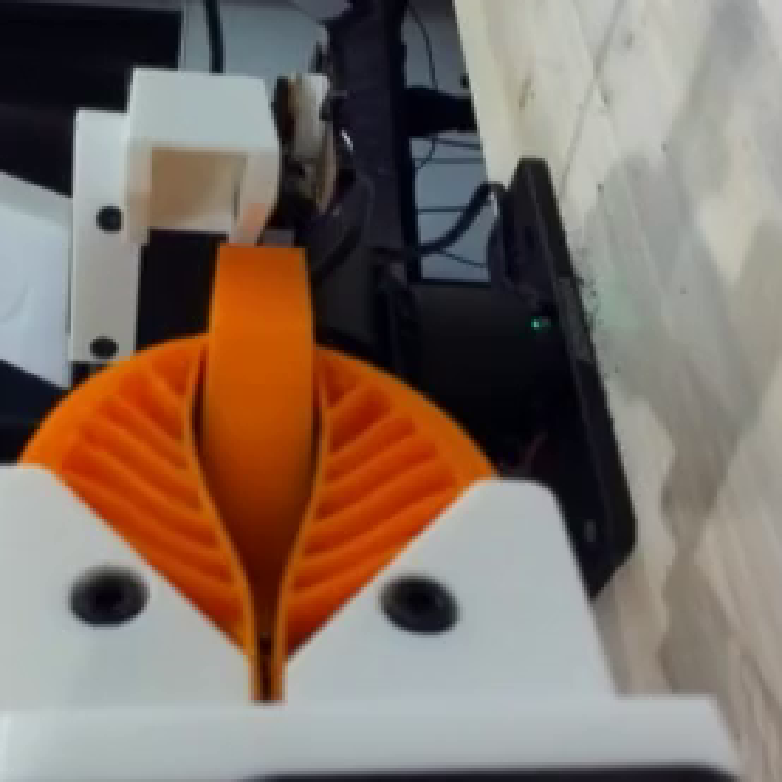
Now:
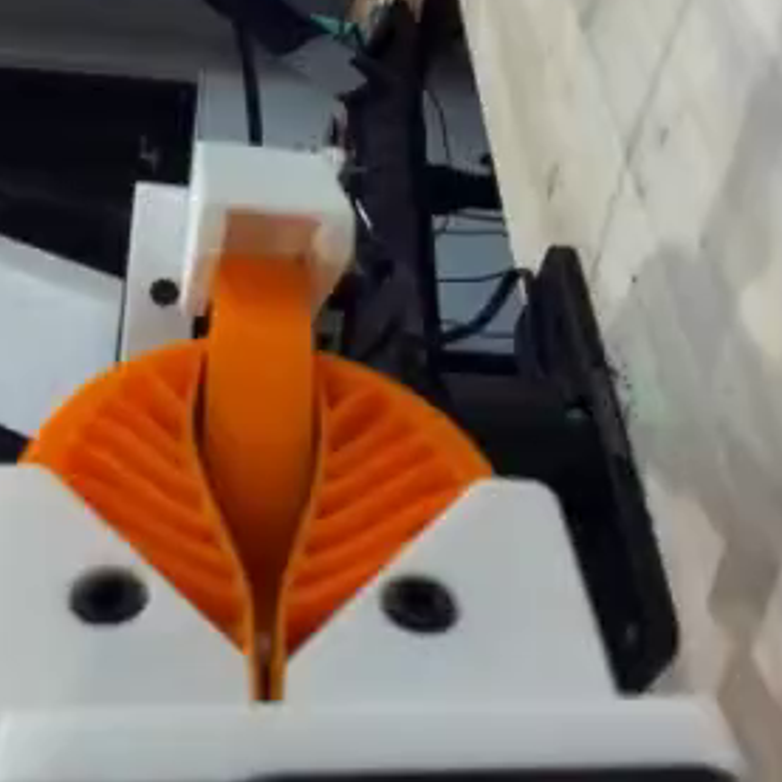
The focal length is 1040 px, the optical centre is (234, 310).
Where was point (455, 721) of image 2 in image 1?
on the gripper
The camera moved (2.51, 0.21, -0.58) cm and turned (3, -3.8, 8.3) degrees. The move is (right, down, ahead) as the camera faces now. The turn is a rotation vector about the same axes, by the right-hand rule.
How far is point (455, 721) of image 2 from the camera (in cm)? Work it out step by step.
In image 1: it moves with the camera, so can't triangulate
Depth ≈ 9.2 cm
